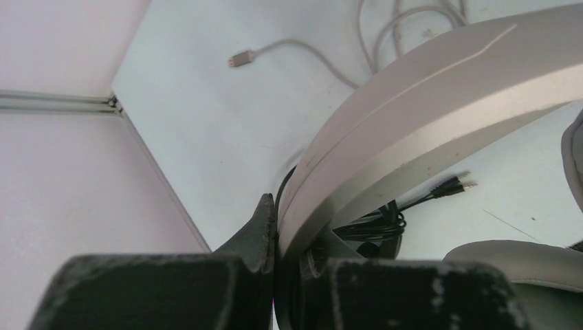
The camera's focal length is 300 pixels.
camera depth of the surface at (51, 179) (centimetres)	53
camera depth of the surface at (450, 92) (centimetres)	6
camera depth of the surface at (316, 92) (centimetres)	42
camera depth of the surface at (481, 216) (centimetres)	34
